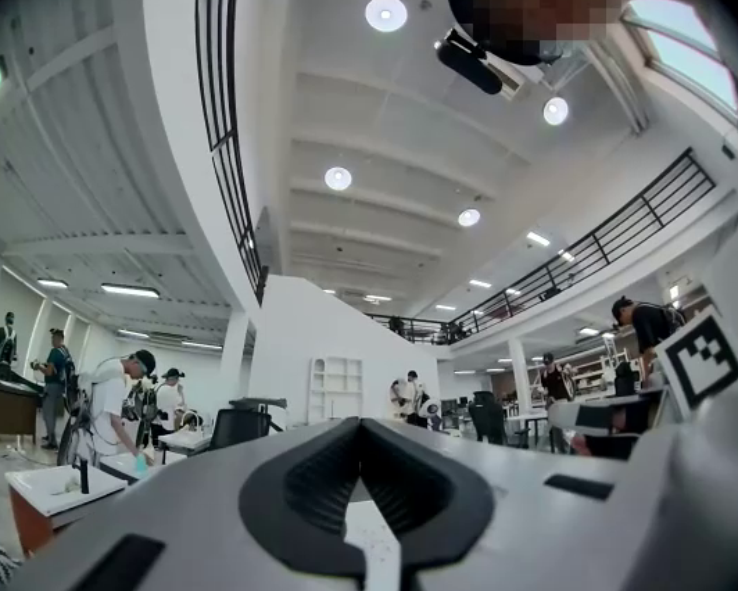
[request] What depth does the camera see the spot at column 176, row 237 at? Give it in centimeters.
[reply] 177.6 cm
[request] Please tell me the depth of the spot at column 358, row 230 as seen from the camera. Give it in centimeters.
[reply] 734.6 cm
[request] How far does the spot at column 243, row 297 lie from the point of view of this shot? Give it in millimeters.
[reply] 2958 mm
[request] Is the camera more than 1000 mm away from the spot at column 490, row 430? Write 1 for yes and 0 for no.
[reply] 1
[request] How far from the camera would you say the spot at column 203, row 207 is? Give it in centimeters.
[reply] 146.7 cm
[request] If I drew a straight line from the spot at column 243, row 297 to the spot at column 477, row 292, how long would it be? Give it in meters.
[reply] 9.568 m
